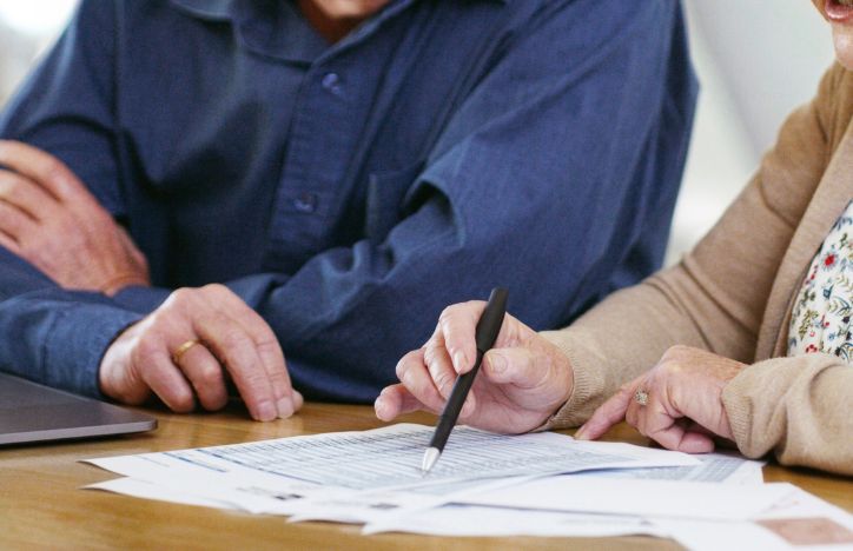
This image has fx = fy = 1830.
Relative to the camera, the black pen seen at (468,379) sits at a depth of 1.04 m.
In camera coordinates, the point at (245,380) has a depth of 1.18 m.
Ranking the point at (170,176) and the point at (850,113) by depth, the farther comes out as the point at (170,176).
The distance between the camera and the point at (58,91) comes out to 1.54 m.
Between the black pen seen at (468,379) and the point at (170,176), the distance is 0.54 m.
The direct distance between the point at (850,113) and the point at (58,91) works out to 0.66 m.
